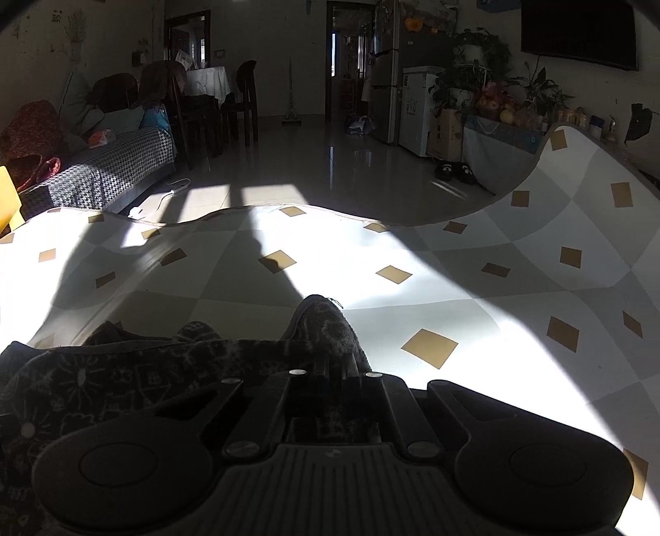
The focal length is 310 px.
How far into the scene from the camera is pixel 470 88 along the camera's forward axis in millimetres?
1424

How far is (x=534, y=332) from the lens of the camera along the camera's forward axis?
264 mm

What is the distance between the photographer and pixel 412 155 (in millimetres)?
2054

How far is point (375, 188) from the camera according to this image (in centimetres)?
146.6

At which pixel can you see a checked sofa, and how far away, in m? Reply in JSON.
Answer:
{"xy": [102, 169], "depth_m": 0.894}

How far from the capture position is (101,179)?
889mm

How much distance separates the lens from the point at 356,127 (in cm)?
281.9

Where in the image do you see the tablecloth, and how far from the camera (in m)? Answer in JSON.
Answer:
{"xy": [578, 231], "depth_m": 0.405}

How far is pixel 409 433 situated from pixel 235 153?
235.5cm

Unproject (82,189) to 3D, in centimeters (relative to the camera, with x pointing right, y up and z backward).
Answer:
(-87.2, 34.3, -76.9)

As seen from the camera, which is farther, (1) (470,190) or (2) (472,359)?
(1) (470,190)

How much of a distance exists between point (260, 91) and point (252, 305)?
4057 mm

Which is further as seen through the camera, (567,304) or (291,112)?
(291,112)

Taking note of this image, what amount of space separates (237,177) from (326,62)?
9.700 feet

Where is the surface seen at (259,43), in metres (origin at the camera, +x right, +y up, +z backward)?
(-0.940, 3.123, -2.946)

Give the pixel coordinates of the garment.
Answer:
[123, 371]

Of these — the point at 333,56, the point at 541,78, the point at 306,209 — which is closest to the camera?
the point at 306,209

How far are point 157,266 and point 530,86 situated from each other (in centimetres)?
187.0

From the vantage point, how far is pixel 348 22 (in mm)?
3077

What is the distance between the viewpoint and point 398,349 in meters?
0.26
